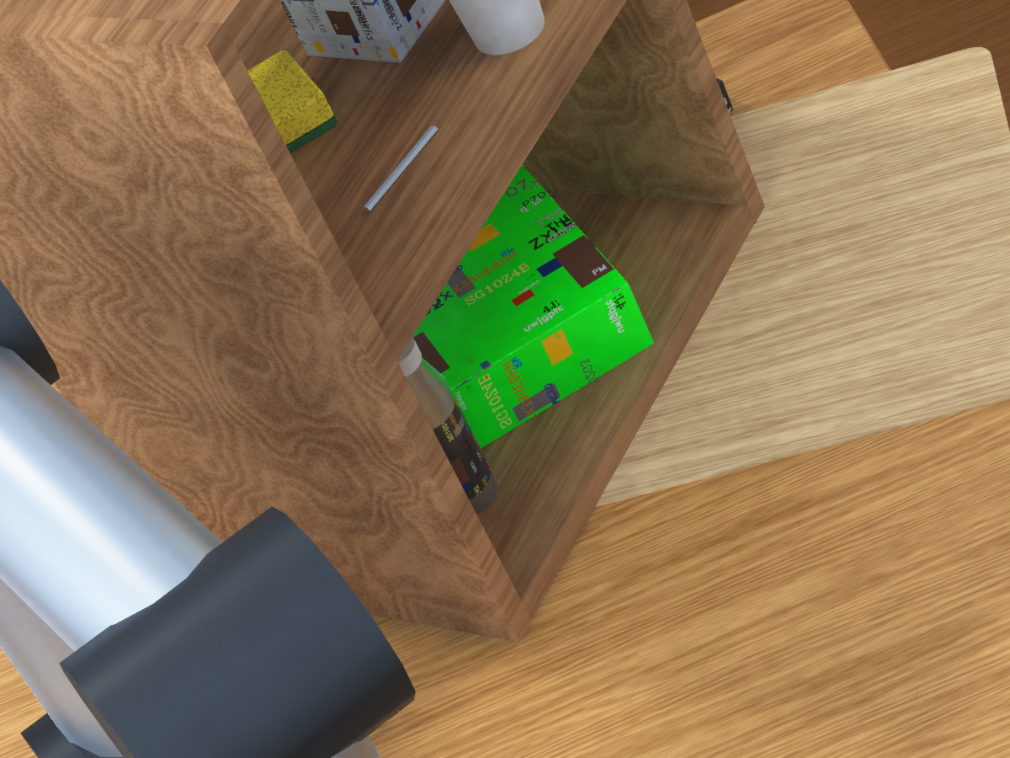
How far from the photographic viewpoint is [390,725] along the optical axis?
1.799 meters

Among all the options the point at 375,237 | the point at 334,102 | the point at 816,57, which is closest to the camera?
the point at 375,237

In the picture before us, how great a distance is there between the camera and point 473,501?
186.8 cm

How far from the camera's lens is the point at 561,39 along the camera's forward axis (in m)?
1.801

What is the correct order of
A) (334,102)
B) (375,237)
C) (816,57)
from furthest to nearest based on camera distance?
(816,57)
(334,102)
(375,237)

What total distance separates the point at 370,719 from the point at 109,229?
47.9 centimetres

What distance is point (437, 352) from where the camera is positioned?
1.912m

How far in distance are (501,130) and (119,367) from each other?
276 millimetres

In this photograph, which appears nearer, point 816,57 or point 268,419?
point 268,419

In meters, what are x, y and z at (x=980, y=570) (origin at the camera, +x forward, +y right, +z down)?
(1.724, 0.284, 0.114)

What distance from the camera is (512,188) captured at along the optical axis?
200.7 cm

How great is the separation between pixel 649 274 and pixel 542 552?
0.814 ft

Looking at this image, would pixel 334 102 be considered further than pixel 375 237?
Yes

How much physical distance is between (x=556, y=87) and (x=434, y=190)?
0.353 feet

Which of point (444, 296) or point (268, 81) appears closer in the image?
point (268, 81)

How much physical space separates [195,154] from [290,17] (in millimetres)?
313

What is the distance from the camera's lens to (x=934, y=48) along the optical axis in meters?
3.307

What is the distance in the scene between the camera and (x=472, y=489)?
6.112 ft

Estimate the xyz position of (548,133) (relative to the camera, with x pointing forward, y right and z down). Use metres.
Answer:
(2.040, 0.031, -0.173)

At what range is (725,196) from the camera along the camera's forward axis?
78.88 inches

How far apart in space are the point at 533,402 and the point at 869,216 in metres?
0.269

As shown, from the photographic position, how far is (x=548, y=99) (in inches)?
69.74

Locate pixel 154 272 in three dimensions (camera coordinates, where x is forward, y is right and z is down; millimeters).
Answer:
(1678, -203, -62)
